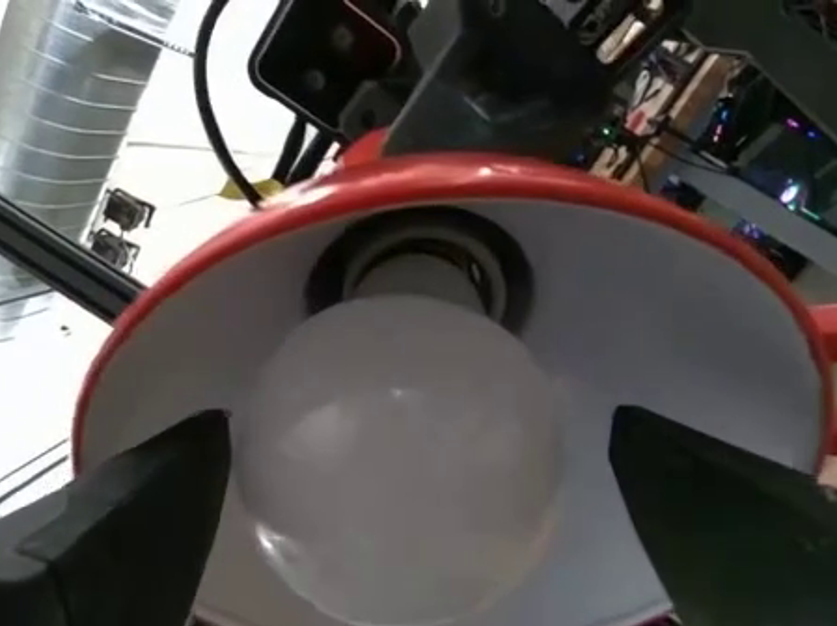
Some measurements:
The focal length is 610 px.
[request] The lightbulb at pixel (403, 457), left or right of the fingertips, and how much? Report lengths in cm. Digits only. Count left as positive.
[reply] 0.6
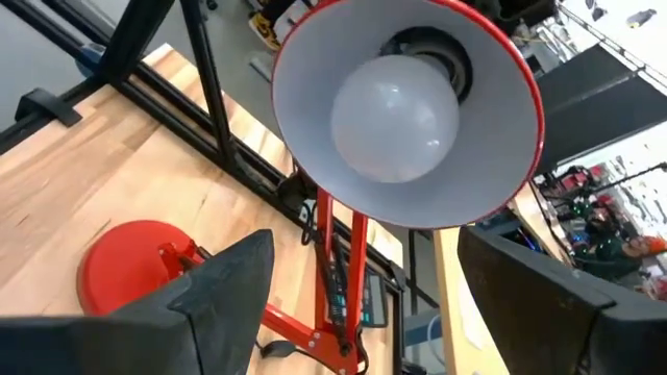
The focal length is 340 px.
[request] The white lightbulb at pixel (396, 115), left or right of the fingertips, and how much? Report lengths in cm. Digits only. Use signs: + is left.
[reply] -1.7
